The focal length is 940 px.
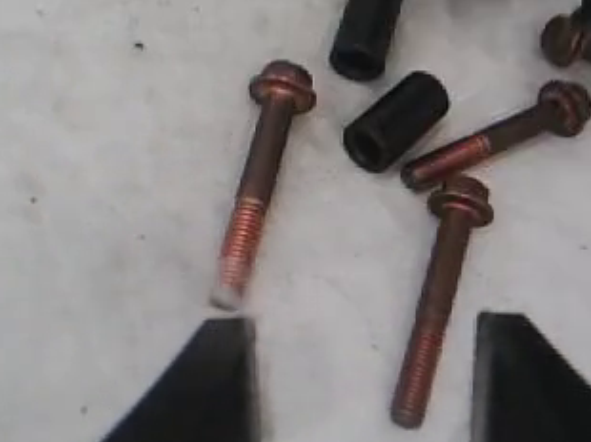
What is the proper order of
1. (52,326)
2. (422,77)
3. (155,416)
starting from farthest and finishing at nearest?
(422,77)
(52,326)
(155,416)

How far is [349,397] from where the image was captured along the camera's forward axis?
9.60 inches

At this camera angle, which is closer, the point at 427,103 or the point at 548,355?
the point at 548,355

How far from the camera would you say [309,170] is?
264 mm

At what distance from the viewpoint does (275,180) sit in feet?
0.829

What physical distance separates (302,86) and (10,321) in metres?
0.096

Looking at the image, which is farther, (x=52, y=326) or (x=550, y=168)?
(x=550, y=168)

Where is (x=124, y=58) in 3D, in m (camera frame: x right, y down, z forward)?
(-0.047, -0.045, 0.260)

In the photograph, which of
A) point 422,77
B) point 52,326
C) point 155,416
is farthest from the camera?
point 422,77

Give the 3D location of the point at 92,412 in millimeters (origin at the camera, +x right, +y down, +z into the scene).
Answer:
(-46, 43, 224)

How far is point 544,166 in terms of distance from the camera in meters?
0.290

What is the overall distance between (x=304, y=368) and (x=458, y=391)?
0.043m

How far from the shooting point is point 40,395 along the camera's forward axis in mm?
222

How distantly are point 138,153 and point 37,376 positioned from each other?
6.2 centimetres

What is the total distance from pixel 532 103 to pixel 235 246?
11.6cm

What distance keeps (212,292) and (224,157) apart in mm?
39

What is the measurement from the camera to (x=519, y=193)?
0.929 feet

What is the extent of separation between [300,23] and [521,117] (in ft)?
0.241

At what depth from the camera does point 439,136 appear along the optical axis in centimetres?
28.2

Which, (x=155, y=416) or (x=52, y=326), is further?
(x=52, y=326)

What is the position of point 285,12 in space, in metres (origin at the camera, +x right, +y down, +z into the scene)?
(-0.003, -0.063, 0.282)

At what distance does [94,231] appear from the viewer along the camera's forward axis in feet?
0.786

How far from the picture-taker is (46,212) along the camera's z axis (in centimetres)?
23.8
